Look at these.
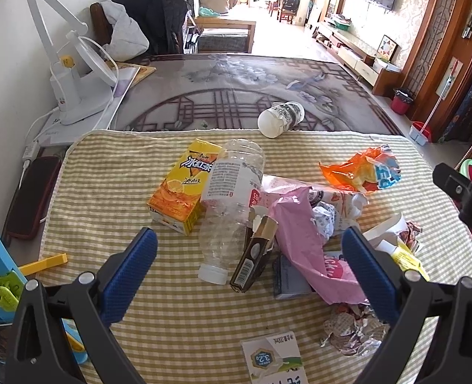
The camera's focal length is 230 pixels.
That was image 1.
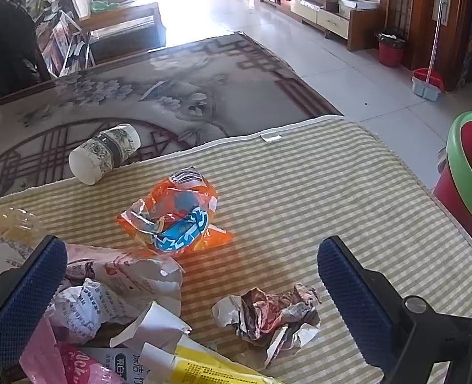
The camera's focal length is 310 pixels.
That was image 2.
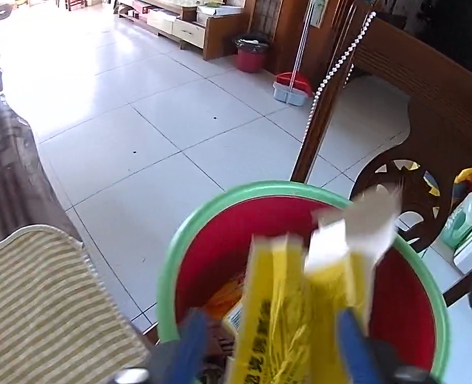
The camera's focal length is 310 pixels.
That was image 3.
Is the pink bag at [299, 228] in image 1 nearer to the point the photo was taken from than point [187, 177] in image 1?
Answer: yes
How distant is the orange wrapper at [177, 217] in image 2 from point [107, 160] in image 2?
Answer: approx 20.7 centimetres
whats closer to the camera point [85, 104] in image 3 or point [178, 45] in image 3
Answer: Point [85, 104] in image 3 is nearer the lens.
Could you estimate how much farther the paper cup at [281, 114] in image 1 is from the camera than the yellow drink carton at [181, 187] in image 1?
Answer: Approximately 9.4 centimetres.
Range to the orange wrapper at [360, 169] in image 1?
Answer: Approximately 25.4 centimetres.
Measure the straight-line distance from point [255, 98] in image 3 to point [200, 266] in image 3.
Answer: That's roughly 184.0 centimetres.
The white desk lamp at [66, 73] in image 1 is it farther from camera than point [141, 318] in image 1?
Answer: yes
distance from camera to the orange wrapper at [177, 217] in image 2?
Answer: About 21.0 centimetres from the camera.
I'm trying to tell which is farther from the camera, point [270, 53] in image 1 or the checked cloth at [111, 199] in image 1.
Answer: That's point [270, 53] in image 1.
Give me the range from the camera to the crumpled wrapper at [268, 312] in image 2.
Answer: It's 22.0 centimetres away.
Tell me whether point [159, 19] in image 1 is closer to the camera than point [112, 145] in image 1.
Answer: no
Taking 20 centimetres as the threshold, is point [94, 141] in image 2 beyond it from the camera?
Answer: yes
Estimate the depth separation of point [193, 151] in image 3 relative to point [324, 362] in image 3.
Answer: Looks like 144.1 centimetres.
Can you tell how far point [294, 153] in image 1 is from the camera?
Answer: Looks like 38.1 centimetres.
